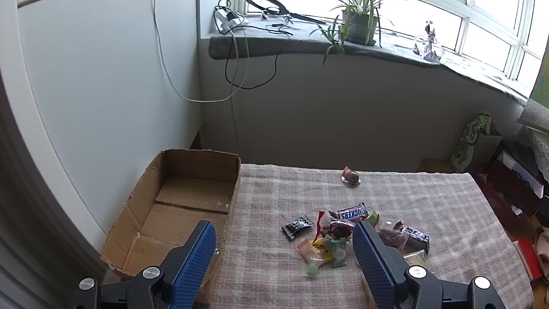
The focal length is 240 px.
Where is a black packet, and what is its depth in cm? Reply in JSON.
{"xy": [297, 224], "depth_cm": 39.2}
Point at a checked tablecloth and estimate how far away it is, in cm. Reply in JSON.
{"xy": [273, 297], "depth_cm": 29.6}
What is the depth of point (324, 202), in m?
0.447
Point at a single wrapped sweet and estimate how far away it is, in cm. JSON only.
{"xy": [351, 177], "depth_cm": 48.7}
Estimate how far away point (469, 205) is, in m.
0.449
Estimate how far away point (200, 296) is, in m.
0.248
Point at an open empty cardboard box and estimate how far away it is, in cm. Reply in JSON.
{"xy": [179, 206], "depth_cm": 40.2}
